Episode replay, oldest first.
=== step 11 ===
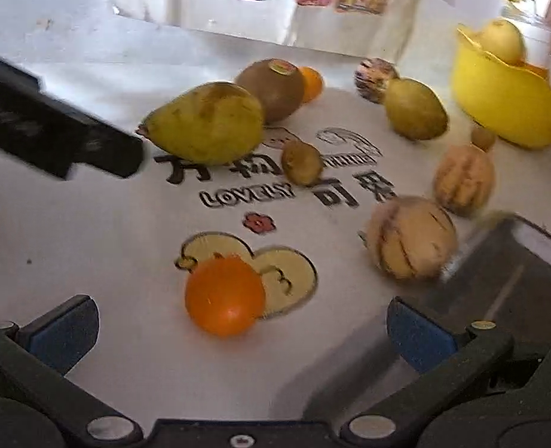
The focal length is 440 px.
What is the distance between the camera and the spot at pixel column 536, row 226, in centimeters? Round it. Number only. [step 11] 33
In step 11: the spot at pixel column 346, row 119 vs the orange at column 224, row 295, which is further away spot at pixel column 346, row 119
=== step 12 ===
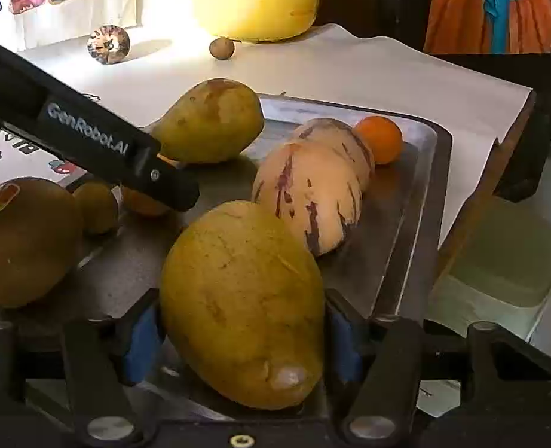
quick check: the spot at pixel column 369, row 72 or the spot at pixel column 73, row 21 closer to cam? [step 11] spot at pixel column 73, row 21
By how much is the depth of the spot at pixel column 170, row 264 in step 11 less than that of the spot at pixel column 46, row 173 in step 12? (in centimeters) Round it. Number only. 6
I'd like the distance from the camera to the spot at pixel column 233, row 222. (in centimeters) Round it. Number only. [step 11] 25
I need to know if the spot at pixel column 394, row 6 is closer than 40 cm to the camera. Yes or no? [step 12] no
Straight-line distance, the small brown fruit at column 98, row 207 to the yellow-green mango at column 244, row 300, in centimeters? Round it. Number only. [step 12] 13
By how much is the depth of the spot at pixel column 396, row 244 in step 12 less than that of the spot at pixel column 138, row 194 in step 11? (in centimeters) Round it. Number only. 3
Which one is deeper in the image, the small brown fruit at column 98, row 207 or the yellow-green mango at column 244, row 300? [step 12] small brown fruit
